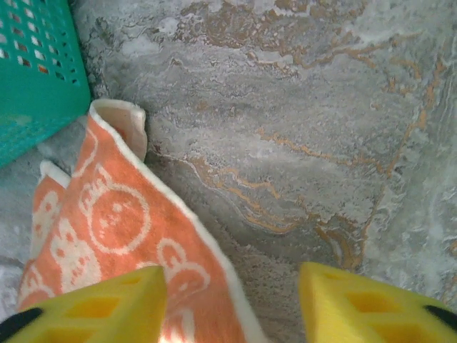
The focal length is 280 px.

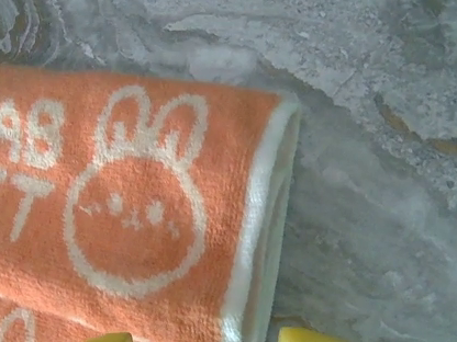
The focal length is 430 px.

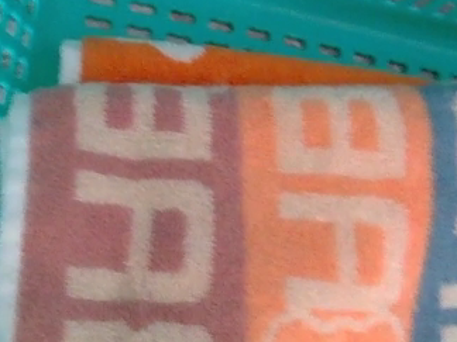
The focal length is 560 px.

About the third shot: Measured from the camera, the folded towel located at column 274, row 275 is 17.1 cm away.
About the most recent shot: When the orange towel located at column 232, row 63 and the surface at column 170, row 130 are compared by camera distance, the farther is the orange towel located at column 232, row 63.
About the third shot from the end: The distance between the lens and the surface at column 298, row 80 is 15.6 cm.
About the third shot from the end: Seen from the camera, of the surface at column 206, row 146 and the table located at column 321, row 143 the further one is the surface at column 206, row 146.
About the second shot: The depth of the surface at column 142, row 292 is 12.2 cm.
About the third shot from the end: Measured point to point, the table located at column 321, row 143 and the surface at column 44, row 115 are 19.4 cm apart.
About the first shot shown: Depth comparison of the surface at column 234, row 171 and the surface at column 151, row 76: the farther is the surface at column 151, row 76.
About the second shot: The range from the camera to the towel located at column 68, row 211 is 13.5 cm.
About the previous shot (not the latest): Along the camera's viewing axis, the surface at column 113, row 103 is 13.8 cm out.
